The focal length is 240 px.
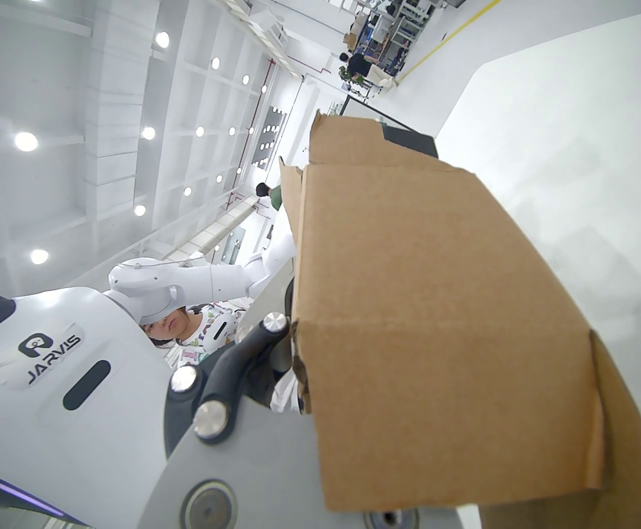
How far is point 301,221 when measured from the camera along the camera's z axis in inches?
3.46

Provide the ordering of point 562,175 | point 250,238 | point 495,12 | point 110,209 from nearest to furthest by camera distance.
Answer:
point 562,175 < point 495,12 < point 110,209 < point 250,238

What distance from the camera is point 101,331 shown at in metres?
0.325

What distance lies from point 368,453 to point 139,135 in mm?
5753

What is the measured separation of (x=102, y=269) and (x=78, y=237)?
0.683 meters

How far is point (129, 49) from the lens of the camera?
3208mm

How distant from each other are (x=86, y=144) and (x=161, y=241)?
2224 millimetres

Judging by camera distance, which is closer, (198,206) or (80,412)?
(80,412)

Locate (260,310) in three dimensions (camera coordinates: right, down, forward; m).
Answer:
(-0.022, 0.024, 0.093)

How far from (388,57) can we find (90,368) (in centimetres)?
399.4

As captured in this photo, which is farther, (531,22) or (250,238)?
(250,238)

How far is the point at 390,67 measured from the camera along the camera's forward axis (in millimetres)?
3058

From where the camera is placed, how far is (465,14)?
1.735 metres

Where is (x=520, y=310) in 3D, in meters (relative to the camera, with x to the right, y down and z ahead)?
(0.057, 0.017, 0.063)

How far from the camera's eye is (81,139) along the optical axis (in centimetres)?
341.6

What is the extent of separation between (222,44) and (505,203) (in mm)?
5921

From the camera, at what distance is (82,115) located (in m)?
3.300

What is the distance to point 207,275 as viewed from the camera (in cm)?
53.5

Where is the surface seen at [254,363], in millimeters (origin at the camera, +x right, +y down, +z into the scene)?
(-19, 35, 72)

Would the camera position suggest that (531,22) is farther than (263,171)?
No

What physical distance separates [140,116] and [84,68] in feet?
3.588

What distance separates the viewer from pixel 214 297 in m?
0.542

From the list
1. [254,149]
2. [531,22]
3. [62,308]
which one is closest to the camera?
[62,308]
